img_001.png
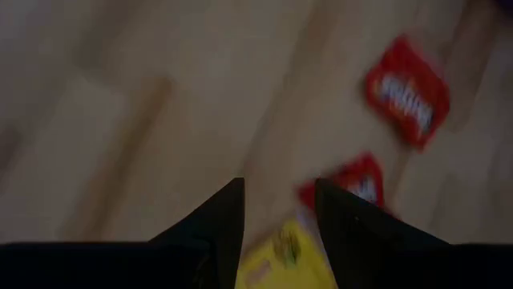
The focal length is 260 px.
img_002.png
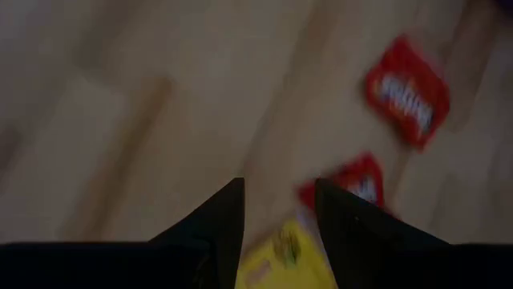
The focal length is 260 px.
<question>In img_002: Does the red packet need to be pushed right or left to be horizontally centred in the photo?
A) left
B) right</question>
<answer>A</answer>
